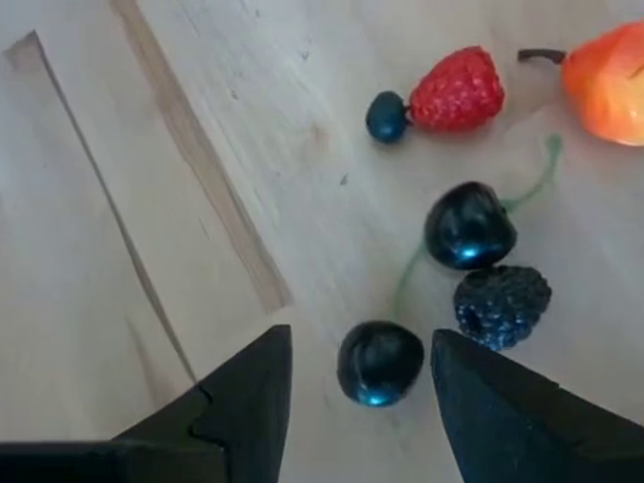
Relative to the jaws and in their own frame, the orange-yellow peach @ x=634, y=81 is 0.070 metres right, 0.059 metres up and 0.031 metres forward.
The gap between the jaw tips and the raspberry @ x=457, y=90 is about 0.080 metres.
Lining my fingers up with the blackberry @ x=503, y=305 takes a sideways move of 0.039 metres right.
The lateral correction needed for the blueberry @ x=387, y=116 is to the right.
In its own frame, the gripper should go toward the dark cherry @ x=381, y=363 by 0.007 metres right and 0.014 metres down.
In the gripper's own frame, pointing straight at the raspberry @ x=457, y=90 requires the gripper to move up.
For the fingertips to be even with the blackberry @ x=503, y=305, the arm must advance 0.018 metres.
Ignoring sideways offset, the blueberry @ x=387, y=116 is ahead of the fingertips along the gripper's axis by 0.056 metres.
